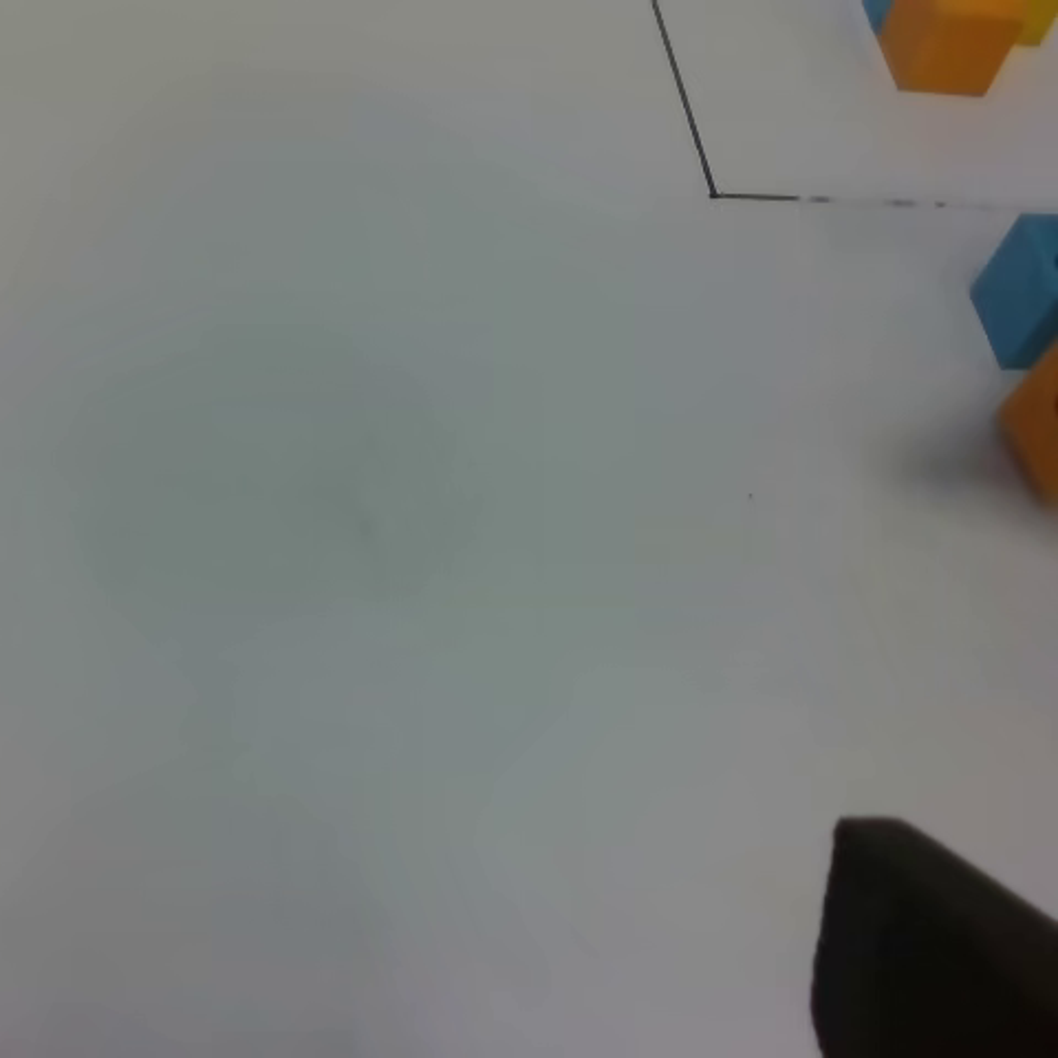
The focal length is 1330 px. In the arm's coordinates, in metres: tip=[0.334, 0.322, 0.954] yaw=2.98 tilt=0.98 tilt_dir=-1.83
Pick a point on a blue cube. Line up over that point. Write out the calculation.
Blue cube: pixel (1019, 287)
Going straight down, the gripper lands: below the image
Offset right in the image ≈ 0.258 m
Offset up in the image ≈ 0.285 m
Image right, in the arm's axes = (cos(yaw), sin(yaw)) = (cos(2.98), sin(2.98)) = (-0.987, 0.161)
Image up, in the arm's axes = (-sin(yaw), cos(yaw)) = (-0.161, -0.987)
Move = offset right · image right + offset up · image up = 0.258 · (-0.987, 0.161) + 0.285 · (-0.161, -0.987) = (-0.301, -0.240) m
Goal = tip + move = (0.334, 0.322) + (-0.301, -0.240) = (0.033, 0.082) m
Length of the move = √((-0.301)² + (-0.240)²) = 0.385 m
Lined up before the move (within 0.02 m)? 0.385 ≥ 0.02, so no
